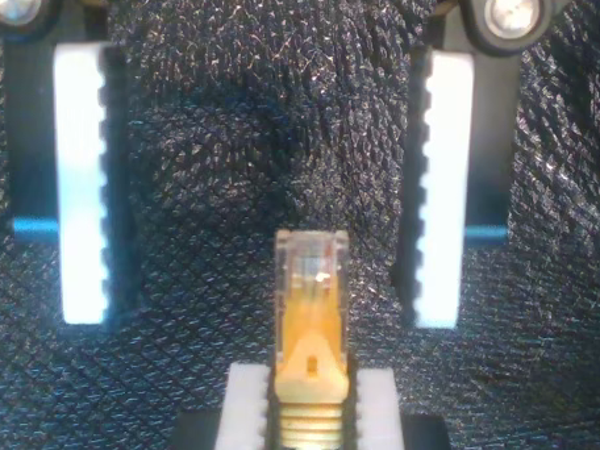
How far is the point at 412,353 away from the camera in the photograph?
0.462 m

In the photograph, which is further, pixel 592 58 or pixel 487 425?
pixel 592 58

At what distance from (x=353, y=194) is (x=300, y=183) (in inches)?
1.25

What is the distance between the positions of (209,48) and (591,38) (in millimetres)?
236

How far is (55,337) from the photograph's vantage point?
1.486 ft

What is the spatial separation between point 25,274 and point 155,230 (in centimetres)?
7.5

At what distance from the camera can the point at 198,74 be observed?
1.565ft

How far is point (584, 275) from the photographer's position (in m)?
0.475

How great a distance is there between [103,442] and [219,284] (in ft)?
0.345

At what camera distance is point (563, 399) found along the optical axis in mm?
461

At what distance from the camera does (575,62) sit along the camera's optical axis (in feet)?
1.618

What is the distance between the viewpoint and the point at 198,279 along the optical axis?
1.512 feet

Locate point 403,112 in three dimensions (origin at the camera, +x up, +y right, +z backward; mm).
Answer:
(68, 62, -480)

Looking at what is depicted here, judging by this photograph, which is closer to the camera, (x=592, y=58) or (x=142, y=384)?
(x=142, y=384)

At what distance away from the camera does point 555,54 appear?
0.493 metres

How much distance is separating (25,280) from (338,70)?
218 millimetres

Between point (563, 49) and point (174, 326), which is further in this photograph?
point (563, 49)

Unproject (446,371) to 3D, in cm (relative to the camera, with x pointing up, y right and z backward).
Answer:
(-8.4, 8.4, -46.1)

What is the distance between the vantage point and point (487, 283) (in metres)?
0.471

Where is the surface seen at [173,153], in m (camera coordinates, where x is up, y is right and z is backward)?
(0.042, -0.074, -0.470)

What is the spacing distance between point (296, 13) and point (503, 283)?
8.02 inches
